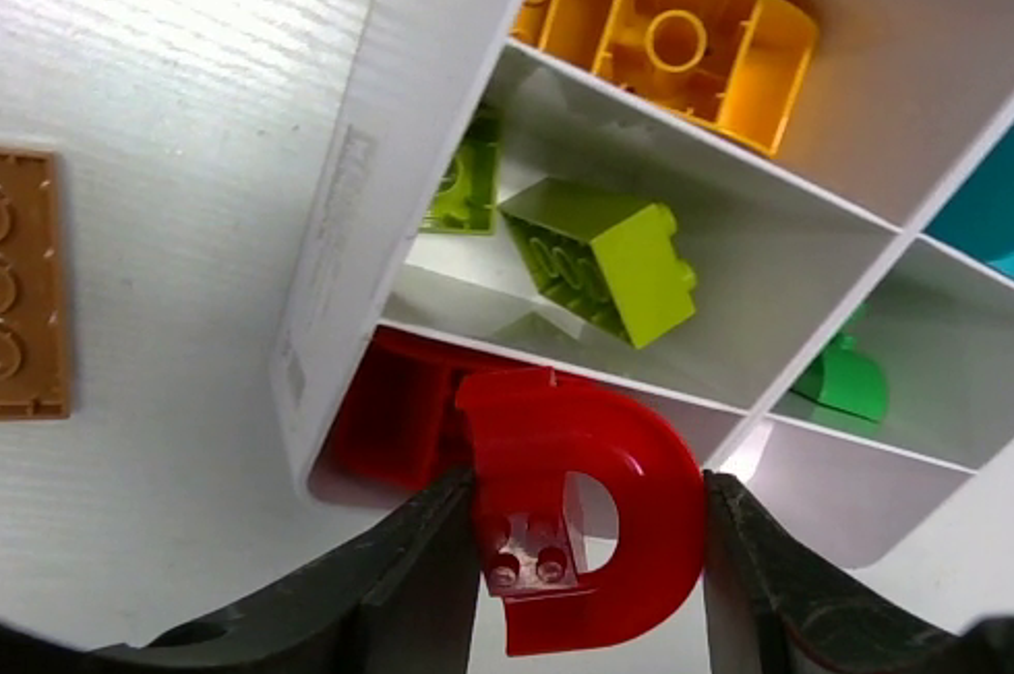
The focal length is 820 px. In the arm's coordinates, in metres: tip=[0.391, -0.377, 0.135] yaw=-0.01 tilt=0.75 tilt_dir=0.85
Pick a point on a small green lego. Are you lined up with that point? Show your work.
Small green lego: at (599, 251)
Going straight down, the gripper lands at: (592, 489)
Error right in the picture ≈ 0.029 m
Error up in the picture ≈ 0.034 m
Picture right, in the arm's axes = (cos(yaw), sin(yaw)) = (cos(-0.01), sin(-0.01)) = (1.000, -0.010)
Picture up, in the arm's axes = (-sin(yaw), cos(yaw)) = (0.010, 1.000)
Move = error right · picture right + error up · picture up = 0.029 · (1.000, -0.010) + 0.034 · (0.010, 1.000) = (0.029, 0.034) m
Goal = tip + move = (0.391, -0.377) + (0.029, 0.034) = (0.420, -0.343) m
Distance to move = √(0.029² + 0.034²) = 0.045 m
Lined up (within 0.02 m)? 0.045 ≥ 0.02, so no
